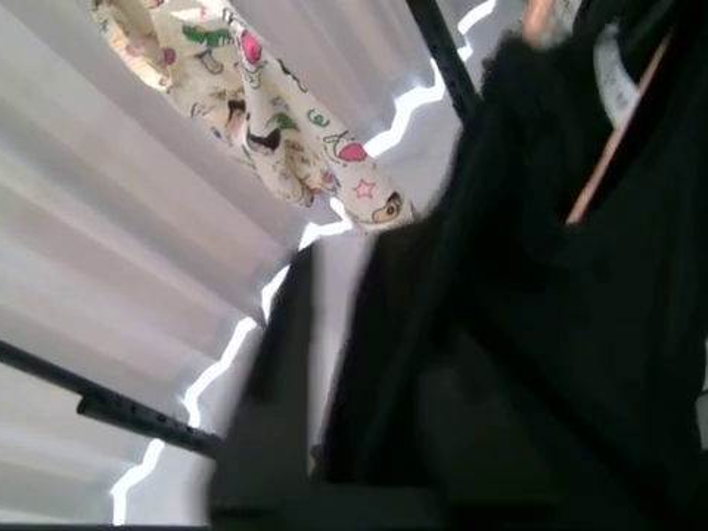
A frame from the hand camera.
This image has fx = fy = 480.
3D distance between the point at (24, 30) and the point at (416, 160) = 3.6 ft.
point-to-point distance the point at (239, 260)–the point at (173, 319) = 0.9 ft.
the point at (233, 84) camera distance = 1.8 ft.
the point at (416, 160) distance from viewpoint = 5.1 ft.
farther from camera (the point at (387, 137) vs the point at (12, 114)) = The point at (387, 137).
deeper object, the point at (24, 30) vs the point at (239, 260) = The point at (239, 260).
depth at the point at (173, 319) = 4.5 ft.
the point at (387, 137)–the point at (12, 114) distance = 3.6 ft.
